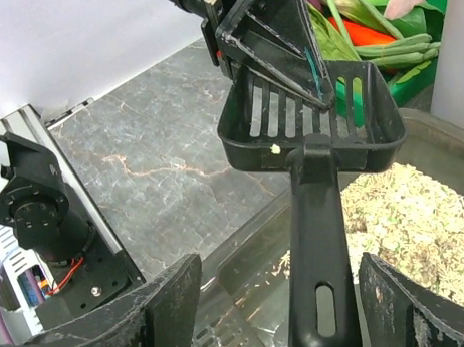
### To back off from the beige litter seen at (x=405, y=218), should the gripper head right or left in the camera's view?
Left.

### A person facing the same way as the camera: which side of the beige litter seen at (x=405, y=218) is the black slotted scoop seen at (x=289, y=120) on for them, left or right?
Left.

### If the black slotted scoop seen at (x=289, y=120) were picked up and set down right beside the beige litter seen at (x=405, y=218), would it have moved mostly away from the camera or toward the camera?
Away from the camera.

### If the photo were flipped upside down, which of the beige litter seen at (x=405, y=218) or the black slotted scoop seen at (x=289, y=120) would end up nearer the bottom edge?
The black slotted scoop.

### Suppose you tipped the photo onto its side so its top edge faced right. Which of the black slotted scoop seen at (x=289, y=120) or the beige litter seen at (x=405, y=218) would sit nearer the right edge?
The black slotted scoop.

